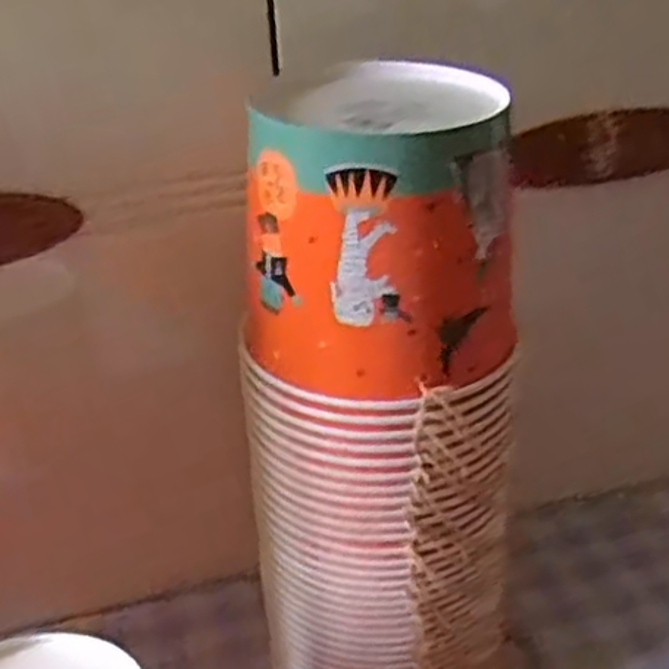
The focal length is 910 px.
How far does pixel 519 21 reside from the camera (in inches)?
51.20

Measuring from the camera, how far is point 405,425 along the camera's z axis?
18.82 inches

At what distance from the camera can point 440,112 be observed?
0.48 meters

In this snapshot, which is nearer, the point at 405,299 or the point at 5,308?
the point at 405,299

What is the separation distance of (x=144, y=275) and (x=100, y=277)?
0.04 meters

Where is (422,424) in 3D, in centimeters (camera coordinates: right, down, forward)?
(4.6, 4.8, 47.5)

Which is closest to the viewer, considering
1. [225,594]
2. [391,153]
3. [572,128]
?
[391,153]

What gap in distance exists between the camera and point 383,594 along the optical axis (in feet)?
1.77

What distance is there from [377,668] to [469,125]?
13.29 inches

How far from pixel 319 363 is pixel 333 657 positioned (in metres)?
0.21

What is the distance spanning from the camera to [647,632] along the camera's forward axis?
0.71m

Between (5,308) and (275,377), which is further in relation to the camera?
(5,308)

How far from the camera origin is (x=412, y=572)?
52.2 centimetres

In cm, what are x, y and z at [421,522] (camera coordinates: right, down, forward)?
(4.9, 10.7, 50.6)

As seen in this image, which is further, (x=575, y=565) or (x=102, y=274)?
(x=102, y=274)

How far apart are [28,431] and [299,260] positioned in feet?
1.94

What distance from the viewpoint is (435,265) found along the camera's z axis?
0.45m

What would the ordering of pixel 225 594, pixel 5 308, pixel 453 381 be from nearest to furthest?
pixel 453 381 → pixel 225 594 → pixel 5 308

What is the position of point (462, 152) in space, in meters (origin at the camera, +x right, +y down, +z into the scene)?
(0.061, -0.085, 0.448)

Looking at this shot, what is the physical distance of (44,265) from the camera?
96.2 centimetres

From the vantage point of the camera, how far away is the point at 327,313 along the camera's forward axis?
464mm

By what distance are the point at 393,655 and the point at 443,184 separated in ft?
0.98
